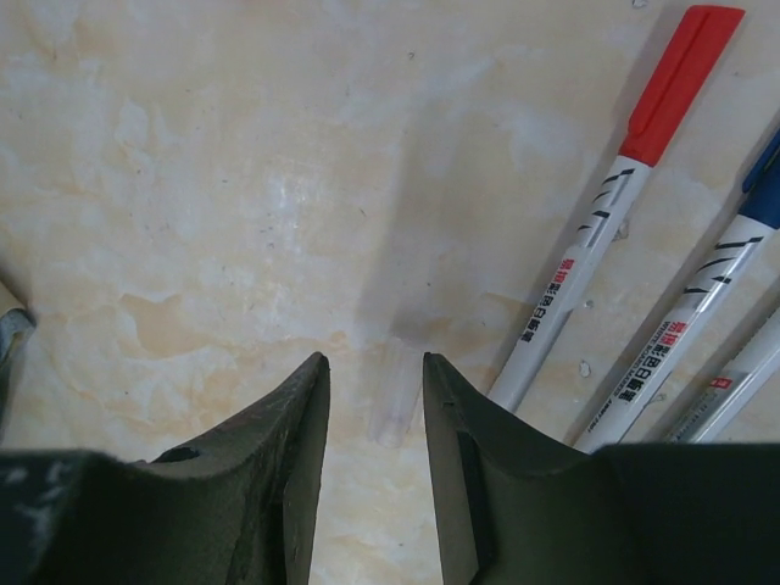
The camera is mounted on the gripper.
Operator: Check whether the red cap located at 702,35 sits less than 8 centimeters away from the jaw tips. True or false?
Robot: False.
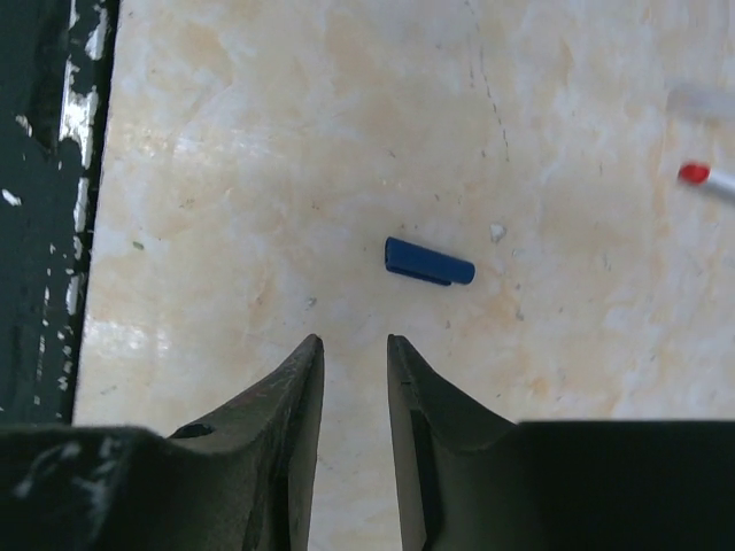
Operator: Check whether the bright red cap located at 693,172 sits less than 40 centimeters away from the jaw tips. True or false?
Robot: True.
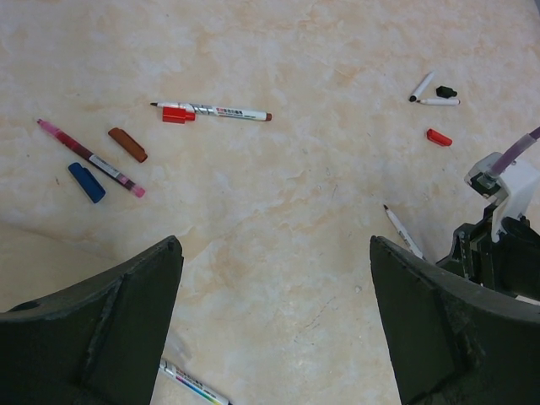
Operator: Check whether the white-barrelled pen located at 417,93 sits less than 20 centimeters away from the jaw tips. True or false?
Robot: False.
